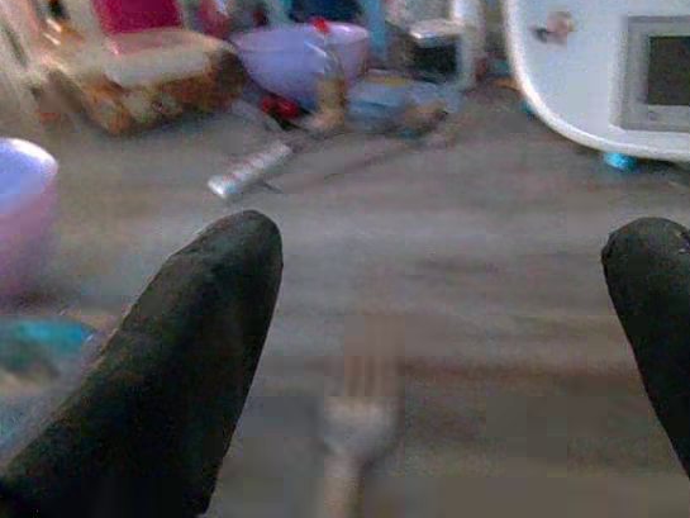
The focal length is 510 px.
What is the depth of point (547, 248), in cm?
26.3
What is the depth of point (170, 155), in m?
0.401
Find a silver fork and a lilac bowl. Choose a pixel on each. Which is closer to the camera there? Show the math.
Silver fork: pixel (361, 403), depth ≈ 17.9 cm
Lilac bowl: pixel (29, 170), depth ≈ 25.6 cm
Comparison: 17.9 < 25.6
Answer: silver fork
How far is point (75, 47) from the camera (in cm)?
47.2
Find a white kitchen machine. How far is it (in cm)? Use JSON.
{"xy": [660, 23], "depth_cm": 33.6}
